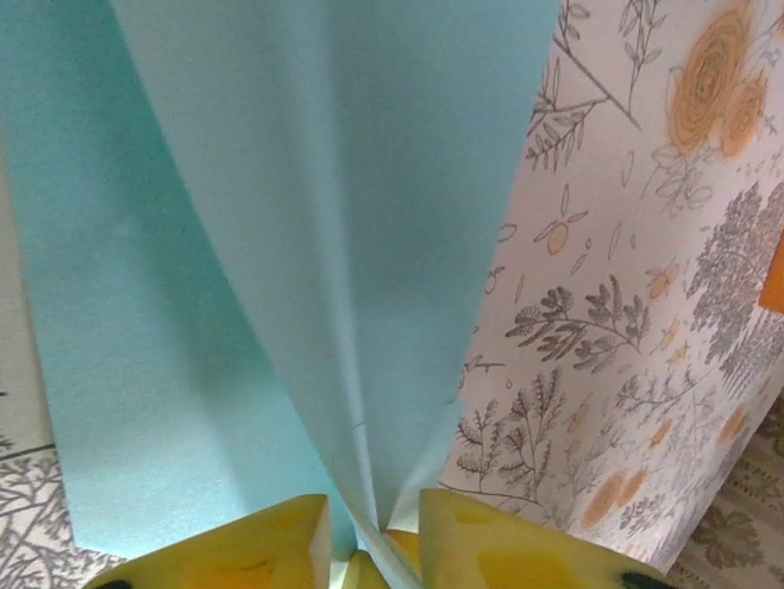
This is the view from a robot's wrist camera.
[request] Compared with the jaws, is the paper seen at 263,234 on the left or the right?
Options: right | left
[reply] left
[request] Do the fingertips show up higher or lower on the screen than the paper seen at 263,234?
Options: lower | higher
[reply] lower
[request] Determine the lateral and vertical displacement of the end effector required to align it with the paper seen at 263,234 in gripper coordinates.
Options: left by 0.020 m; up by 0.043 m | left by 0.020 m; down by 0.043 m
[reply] left by 0.020 m; up by 0.043 m
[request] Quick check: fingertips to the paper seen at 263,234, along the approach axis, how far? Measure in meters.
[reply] 0.023 m
